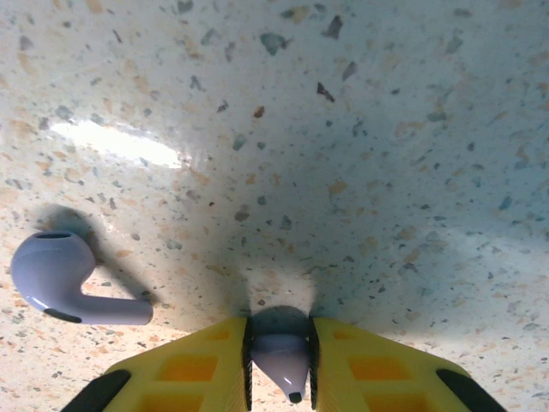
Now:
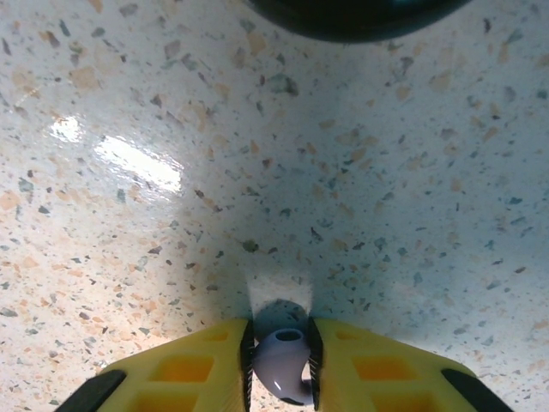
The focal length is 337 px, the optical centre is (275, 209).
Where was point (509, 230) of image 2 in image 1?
[205, 54]
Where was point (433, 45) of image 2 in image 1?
out of view
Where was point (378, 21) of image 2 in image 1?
moved
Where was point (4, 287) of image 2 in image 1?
out of view
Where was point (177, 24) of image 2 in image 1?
out of view
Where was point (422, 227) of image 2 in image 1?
[94, 78]
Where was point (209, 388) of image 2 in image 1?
on the gripper
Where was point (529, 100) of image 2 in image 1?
out of view
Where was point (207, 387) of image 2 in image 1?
on the gripper
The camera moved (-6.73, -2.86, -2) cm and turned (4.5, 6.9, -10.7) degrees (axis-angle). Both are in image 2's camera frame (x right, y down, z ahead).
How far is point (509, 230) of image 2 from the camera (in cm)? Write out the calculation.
Same point in image 1: (205, 54)
Lens distortion: small
With the camera's turn undone = (205, 54) rotated by (-4.5, -6.9, 10.7) degrees = (193, 67)
Parallax in x = 193 - 509 = -316 px
Pixels from centre = 193 - 275 = -82 px
Depth = (focal length * move right - pixels from centre * move ahead) / parallax = (337 * (-6.73) - (-82) * (-2)) / (-316) = (-2268.01 - 164) / (-316) = -2432.01 / (-316) = 7.7 cm
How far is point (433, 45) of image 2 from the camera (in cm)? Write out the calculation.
Same point in image 1: out of view, so can't triangulate
Depth by eye ~ 5.9 cm
